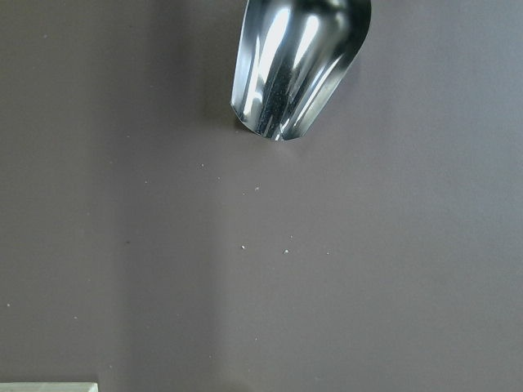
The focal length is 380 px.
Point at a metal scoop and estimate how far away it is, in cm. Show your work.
Pixel: (300, 45)
Edges: (237, 58), (344, 73)
Apparent size = √((344 - 237)² + (73 - 58)²) = 108 px
Real size ≈ 8.9 cm
Distance = focal length · real size / apparent size = 380 · 8.9 / 108 = 31.3 cm
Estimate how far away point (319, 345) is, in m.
0.349
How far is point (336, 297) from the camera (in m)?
0.345
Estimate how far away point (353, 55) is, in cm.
30.4
